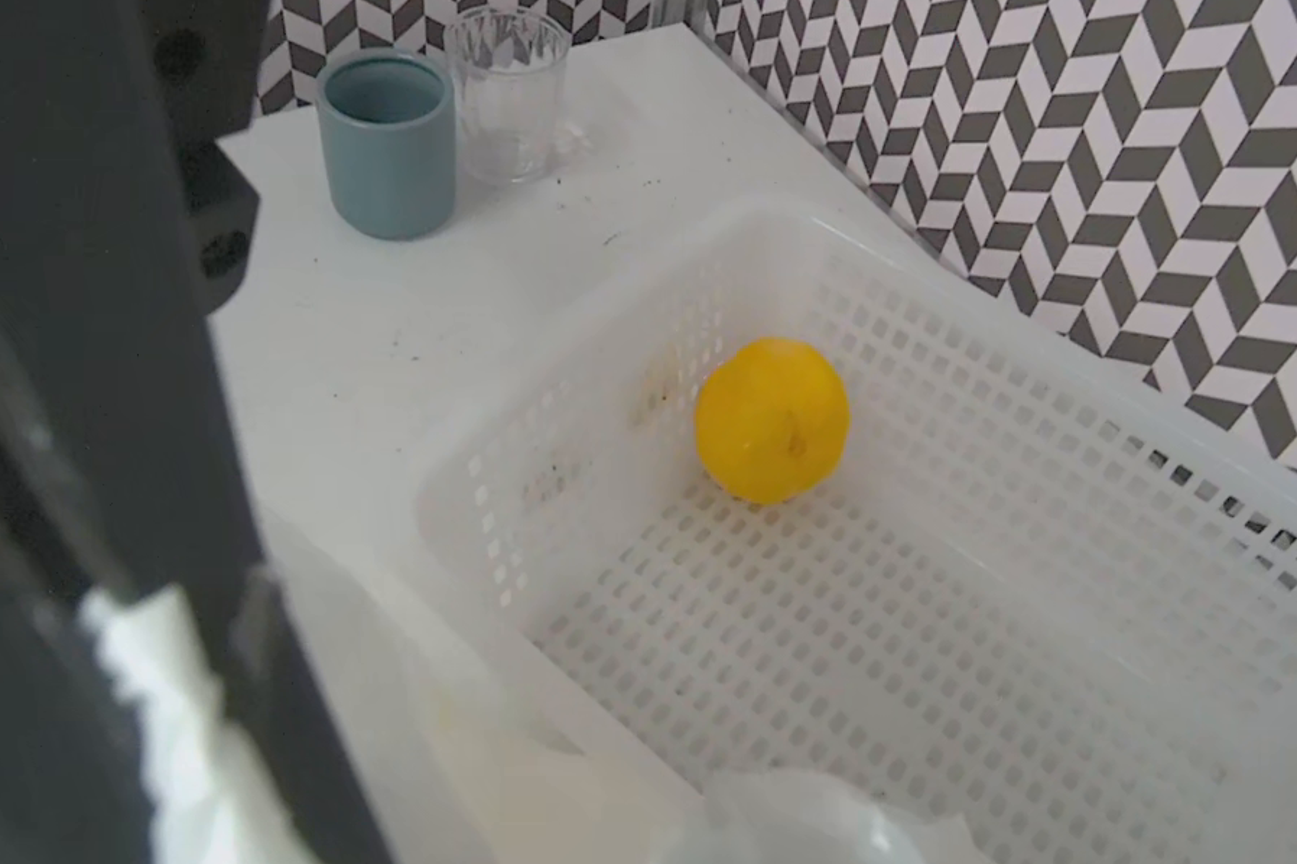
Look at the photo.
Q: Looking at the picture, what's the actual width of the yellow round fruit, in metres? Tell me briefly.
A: About 0.074 meters, judging by the image.
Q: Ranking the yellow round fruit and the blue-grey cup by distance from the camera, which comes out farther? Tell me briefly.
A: The blue-grey cup lies farther out.
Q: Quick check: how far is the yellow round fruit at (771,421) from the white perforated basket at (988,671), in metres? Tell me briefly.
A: Around 0.148 meters, point to point.
